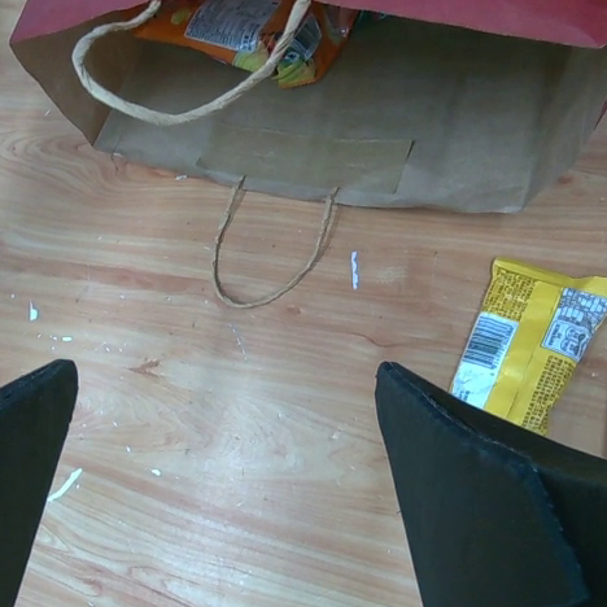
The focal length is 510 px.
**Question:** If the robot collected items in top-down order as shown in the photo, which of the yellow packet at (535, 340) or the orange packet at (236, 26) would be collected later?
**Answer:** the yellow packet

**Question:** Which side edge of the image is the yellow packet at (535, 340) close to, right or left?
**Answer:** right

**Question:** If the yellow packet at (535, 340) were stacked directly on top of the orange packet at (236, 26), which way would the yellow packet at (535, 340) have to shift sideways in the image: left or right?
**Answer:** left

